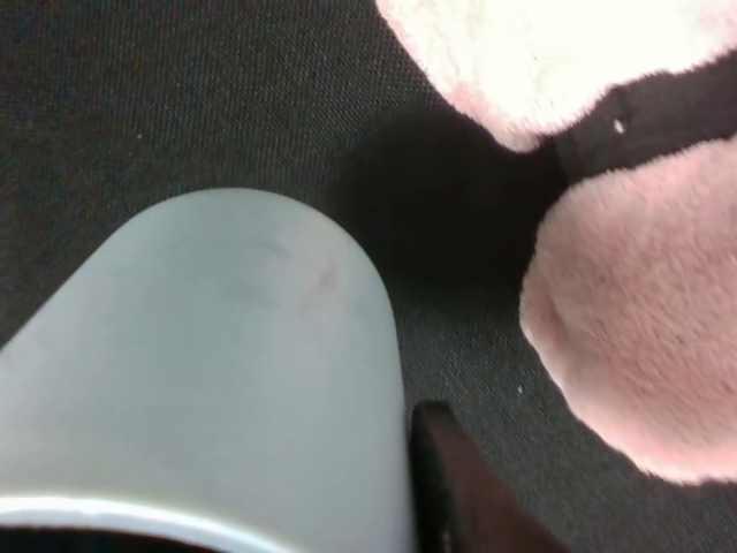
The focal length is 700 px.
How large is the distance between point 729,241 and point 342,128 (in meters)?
0.124

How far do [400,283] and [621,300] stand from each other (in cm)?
8.7

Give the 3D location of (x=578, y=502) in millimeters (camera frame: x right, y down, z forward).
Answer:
(76, 83, 255)

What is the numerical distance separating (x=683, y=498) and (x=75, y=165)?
0.243 meters

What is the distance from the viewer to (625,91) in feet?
0.584

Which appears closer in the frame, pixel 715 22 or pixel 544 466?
pixel 715 22

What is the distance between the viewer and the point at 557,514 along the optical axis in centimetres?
25.6

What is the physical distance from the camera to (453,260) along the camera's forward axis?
241mm

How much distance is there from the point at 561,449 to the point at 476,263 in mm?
75

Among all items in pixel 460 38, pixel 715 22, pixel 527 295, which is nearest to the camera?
pixel 715 22

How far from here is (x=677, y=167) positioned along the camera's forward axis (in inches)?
6.69

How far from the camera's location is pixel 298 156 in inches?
9.38

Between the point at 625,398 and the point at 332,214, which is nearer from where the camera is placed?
the point at 625,398

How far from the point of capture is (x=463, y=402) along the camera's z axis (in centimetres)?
25.2

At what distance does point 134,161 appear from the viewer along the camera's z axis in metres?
0.245

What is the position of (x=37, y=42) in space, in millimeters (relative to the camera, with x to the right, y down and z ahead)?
(-112, -79, 241)

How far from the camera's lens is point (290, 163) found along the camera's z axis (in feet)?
0.784

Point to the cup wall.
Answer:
(219, 356)
